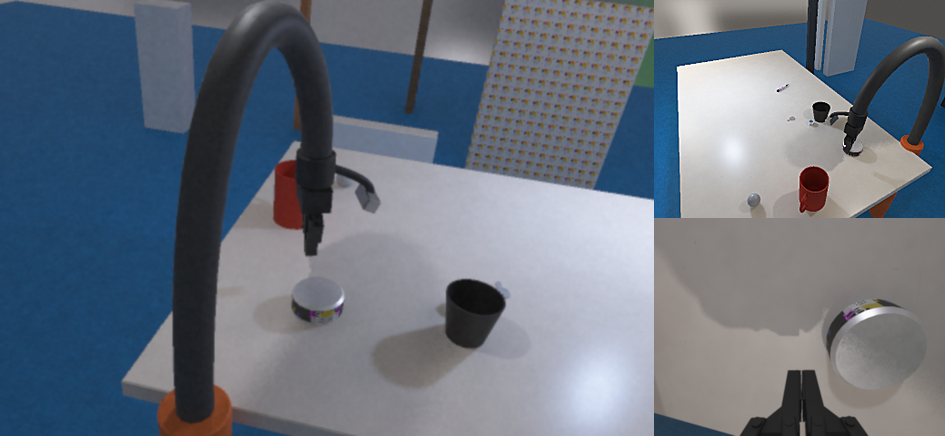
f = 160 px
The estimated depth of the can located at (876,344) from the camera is 13.6 centimeters.
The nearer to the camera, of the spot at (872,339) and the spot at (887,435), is the spot at (872,339).
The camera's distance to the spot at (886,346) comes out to 13.6 centimeters.
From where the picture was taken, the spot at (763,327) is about 17.0 centimeters away.
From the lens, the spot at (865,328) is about 13.0 centimeters away.
